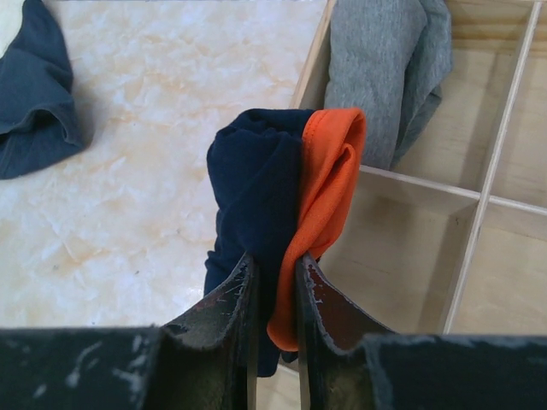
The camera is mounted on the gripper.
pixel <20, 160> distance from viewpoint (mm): 357
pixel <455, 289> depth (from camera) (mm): 166
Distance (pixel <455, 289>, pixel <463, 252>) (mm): 21
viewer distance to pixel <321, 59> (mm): 224
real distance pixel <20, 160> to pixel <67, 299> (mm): 146
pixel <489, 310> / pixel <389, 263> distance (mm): 59
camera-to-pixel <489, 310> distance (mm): 195
